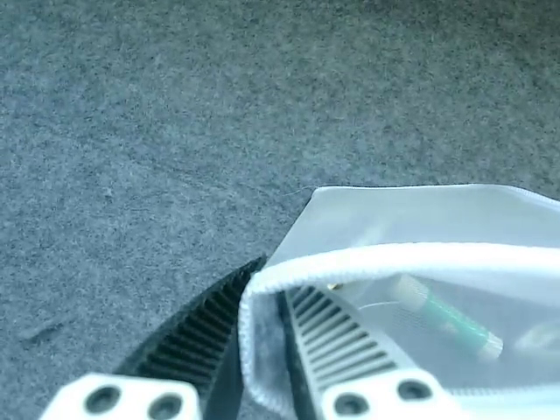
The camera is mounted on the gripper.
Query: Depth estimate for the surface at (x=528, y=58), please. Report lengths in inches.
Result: About 11.8 in.
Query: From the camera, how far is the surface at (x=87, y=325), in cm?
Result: I'd say 26.9 cm.
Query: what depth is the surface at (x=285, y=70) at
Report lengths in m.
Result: Depth: 0.294 m.
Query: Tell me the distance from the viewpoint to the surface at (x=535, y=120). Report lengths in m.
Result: 0.294 m or so.
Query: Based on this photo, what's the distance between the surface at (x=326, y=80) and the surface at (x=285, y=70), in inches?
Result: Just about 1.2 in.
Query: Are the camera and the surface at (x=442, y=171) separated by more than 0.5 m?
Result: No
